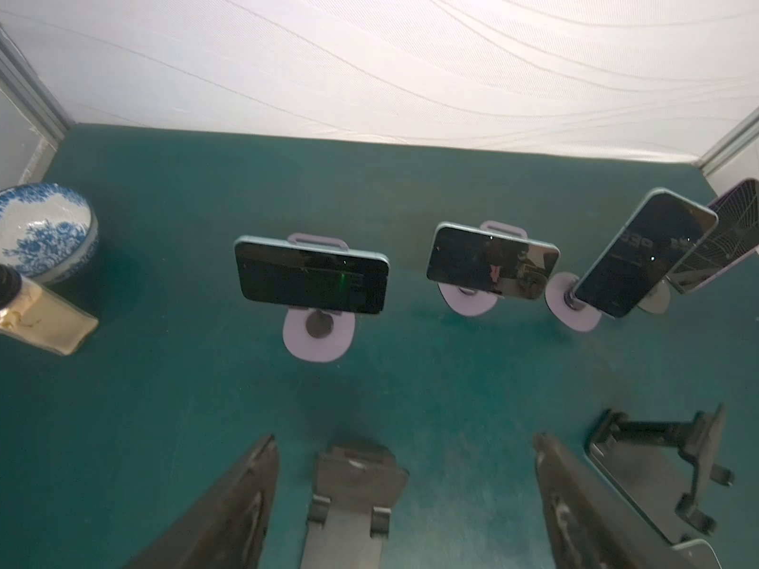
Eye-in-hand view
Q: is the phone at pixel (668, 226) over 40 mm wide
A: Yes.
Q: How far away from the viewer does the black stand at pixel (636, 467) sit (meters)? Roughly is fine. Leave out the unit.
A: 0.36
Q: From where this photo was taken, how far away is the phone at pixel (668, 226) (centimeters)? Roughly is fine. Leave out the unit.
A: 34
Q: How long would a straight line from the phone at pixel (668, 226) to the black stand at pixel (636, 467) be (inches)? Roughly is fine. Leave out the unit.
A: 10
